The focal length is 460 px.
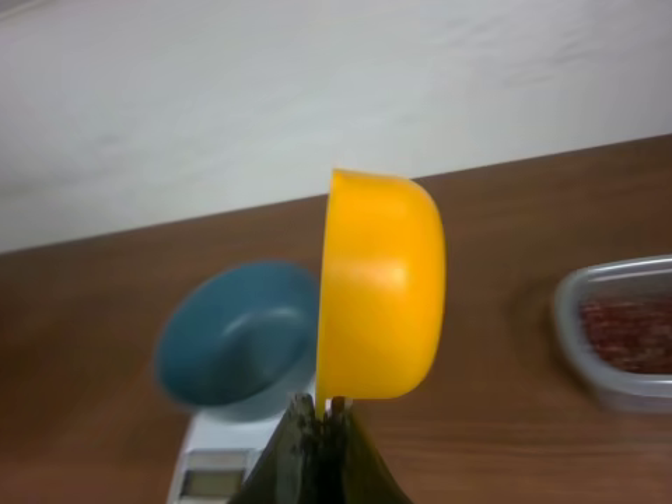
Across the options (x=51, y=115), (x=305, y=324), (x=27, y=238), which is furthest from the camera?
(x=27, y=238)

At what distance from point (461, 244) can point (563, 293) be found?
0.190m

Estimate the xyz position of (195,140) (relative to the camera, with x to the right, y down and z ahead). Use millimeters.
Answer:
(-214, -169, 686)

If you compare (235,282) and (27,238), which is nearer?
(235,282)

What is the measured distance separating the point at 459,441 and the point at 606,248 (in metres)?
0.271

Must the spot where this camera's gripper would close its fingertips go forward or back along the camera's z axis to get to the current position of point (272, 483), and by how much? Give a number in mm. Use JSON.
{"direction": "back", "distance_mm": 36}

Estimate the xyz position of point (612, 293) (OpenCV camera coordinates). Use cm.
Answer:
(23.7, 3.5, 39.3)

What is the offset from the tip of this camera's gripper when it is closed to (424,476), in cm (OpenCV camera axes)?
(7.5, 15.1, 28.0)

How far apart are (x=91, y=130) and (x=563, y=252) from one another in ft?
2.250

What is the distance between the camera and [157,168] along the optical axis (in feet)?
2.396

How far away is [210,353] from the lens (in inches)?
18.76

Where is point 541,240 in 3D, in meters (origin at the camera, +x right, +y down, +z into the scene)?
(0.237, -0.014, 0.529)

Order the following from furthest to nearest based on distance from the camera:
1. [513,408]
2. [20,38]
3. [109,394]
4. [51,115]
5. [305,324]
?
[51,115], [20,38], [109,394], [305,324], [513,408]

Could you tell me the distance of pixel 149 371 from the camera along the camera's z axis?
0.551 meters

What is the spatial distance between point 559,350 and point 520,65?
35.2cm

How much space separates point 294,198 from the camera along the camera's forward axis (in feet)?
2.428

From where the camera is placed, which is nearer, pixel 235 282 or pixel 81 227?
pixel 235 282

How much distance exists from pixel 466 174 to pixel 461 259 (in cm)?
17.5

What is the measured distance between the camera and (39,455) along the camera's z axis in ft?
1.651

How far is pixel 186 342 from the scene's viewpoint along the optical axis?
0.459 m

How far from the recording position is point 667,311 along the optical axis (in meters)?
0.380

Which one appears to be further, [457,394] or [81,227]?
[81,227]

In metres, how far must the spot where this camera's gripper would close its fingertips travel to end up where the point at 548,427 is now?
0.350

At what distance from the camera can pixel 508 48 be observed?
21.74 inches

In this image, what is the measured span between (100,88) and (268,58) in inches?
10.20

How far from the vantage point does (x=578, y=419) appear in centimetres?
37.4

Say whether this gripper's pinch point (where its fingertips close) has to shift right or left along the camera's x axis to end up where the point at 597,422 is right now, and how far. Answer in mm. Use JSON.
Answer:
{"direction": "right", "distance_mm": 213}
